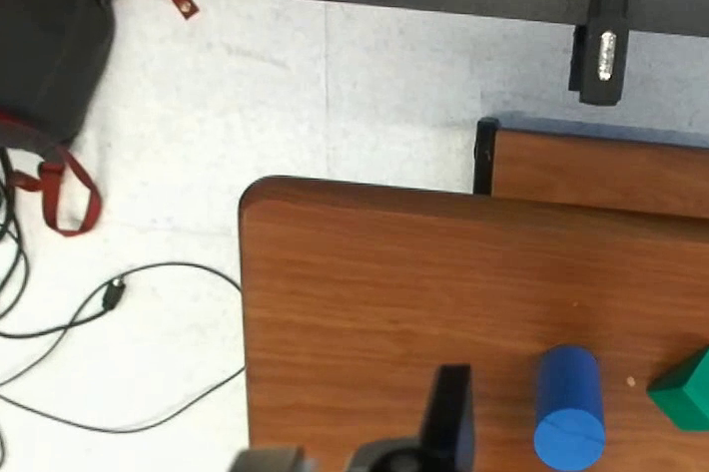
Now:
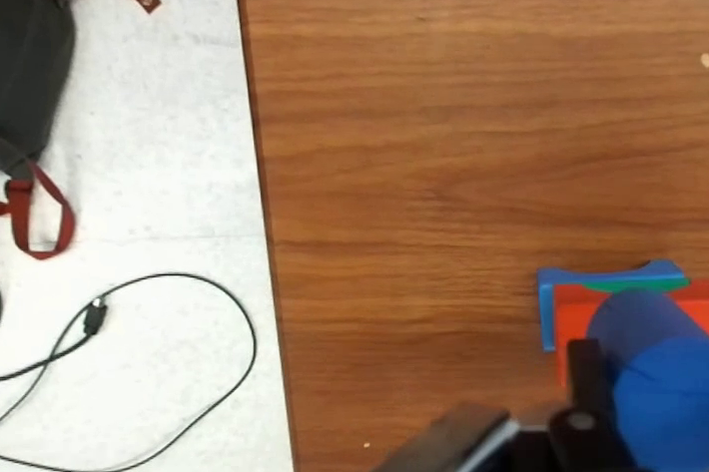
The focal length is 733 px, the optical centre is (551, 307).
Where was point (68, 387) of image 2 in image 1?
[84, 352]
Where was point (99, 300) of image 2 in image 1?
[118, 280]
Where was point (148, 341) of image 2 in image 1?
[161, 321]
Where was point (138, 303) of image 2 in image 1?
[154, 286]
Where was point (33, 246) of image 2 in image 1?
[61, 224]
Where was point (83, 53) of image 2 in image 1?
[120, 49]
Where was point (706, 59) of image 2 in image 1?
[631, 380]
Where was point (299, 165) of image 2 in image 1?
[277, 413]
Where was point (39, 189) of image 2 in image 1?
[69, 173]
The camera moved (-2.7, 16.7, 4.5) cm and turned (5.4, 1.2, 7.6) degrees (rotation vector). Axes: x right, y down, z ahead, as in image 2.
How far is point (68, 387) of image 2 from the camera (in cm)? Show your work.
Same point in image 1: (84, 352)
Lens distortion: small
Corrected for the turn = (84, 352) rotated by (-5.4, -1.2, -7.6) degrees = (70, 487)
Shift in y = 487 - 387 = 100 px
Pixels from centre = 487 - 307 = 180 px
Depth = (focal length * move down - pixels from centre * move ahead) / shift = (733 * 16.7 - 180 * 4.5) / 100 = (12241.1 - 810) / 100 = 11431.1 / 100 = 114.3 cm
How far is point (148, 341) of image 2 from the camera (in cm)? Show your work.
Same point in image 1: (161, 321)
Lens distortion: small
Corrected for the turn = (161, 321) rotated by (-5.4, -1.2, -7.6) degrees = (147, 445)
Shift in y = 445 - 341 = 104 px
Pixels from centre = 445 - 307 = 138 px
Depth = (focal length * move down - pixels from centre * move ahead) / shift = (733 * 16.7 - 138 * 4.5) / 104 = (12241.1 - 621) / 104 = 11620.1 / 104 = 111.7 cm
